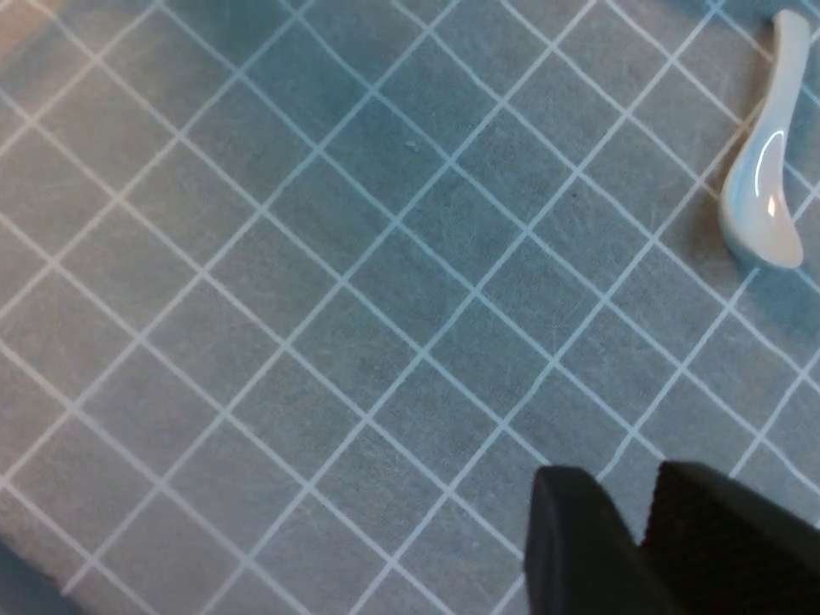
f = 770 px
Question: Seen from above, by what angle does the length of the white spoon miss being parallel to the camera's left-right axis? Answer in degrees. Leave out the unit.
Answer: 76

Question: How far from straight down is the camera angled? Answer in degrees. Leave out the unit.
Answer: 16

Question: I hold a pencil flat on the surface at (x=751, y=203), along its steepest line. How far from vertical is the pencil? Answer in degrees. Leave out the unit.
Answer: 75

